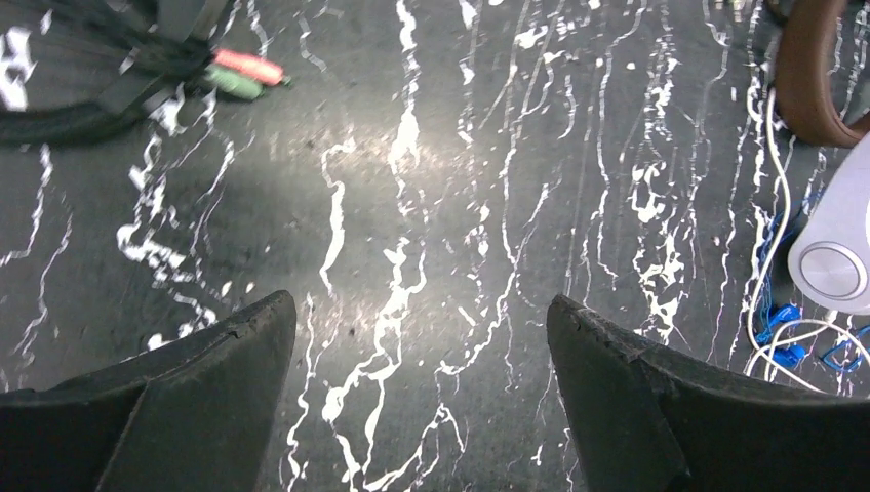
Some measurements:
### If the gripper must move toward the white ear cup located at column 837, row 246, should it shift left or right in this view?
right

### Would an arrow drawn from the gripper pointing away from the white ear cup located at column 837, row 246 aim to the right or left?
left

